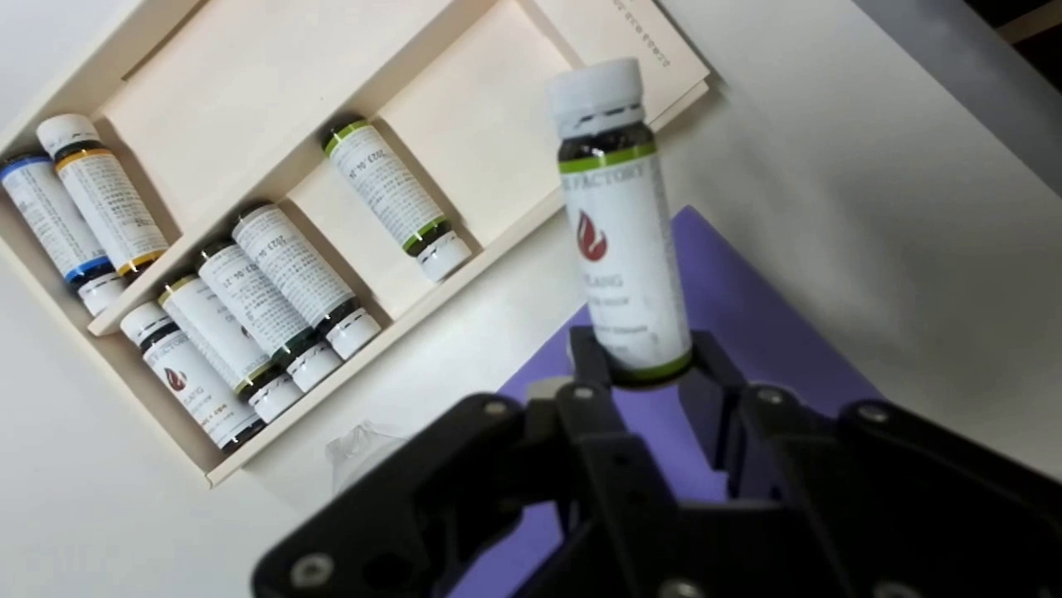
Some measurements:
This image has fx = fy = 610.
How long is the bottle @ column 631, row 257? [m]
About 0.076 m, I think.
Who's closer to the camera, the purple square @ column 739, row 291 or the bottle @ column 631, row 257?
The bottle is closer to the camera.
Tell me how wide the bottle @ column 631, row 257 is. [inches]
Just about 0.9 in.
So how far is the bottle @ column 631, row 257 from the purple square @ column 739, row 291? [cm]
Just about 14.9 cm.
